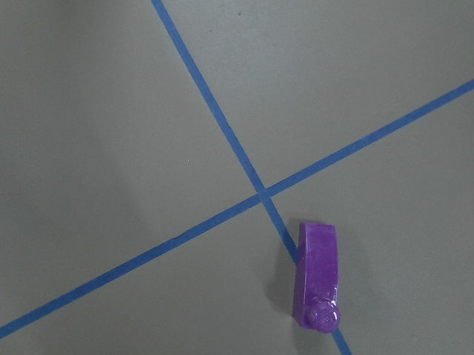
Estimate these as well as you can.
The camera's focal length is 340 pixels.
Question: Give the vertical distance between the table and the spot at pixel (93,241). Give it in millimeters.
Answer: 0 mm

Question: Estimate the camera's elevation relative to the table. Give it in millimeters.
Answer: 353 mm

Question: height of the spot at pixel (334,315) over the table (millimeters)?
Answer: 51 mm

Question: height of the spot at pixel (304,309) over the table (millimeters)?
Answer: 38 mm

